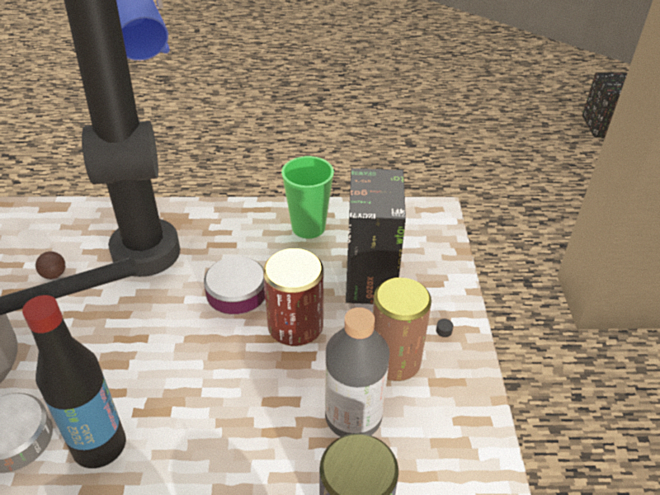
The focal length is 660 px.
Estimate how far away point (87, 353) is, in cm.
64.5
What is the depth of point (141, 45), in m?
1.18
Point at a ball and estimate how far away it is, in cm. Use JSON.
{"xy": [50, 265], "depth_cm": 90.9}
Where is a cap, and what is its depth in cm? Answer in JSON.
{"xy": [444, 327], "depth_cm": 86.0}
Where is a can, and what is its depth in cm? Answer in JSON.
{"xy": [294, 296], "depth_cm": 78.2}
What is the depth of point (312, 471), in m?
0.72
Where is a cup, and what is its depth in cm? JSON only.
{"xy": [308, 198], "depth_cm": 93.8}
